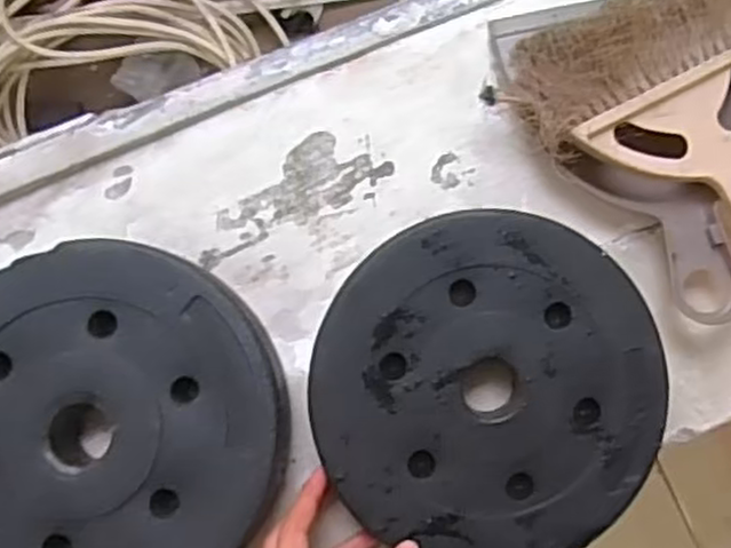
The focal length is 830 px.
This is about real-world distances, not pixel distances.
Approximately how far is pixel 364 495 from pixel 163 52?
80.4 centimetres

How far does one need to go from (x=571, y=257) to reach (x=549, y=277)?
0.015m

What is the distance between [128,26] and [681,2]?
0.798 metres

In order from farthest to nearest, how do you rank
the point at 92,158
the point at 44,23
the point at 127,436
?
the point at 44,23 > the point at 92,158 > the point at 127,436

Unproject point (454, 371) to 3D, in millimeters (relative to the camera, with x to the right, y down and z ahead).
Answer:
(46, 50, 429)

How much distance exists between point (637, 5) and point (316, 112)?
18.4 centimetres

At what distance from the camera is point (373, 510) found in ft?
1.403

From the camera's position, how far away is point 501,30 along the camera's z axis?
0.459 metres

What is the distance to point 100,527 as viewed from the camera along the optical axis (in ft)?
1.393

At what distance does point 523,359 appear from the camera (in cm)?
42.5

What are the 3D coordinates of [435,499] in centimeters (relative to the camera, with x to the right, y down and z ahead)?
(3.6, 11.3, 42.8)

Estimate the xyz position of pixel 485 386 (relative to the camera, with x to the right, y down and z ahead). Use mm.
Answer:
(66, 61, 458)

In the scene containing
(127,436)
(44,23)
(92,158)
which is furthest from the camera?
(44,23)

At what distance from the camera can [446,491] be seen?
1.406ft

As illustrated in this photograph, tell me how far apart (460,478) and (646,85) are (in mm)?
228

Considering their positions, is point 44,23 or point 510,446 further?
point 44,23

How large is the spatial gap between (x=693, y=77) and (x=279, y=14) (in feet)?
2.506

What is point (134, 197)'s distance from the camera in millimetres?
473

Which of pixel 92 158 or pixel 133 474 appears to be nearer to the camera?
pixel 133 474

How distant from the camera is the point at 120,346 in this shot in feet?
1.407

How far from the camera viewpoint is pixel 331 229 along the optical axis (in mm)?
465

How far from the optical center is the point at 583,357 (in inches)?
16.65

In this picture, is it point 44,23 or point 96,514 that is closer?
point 96,514
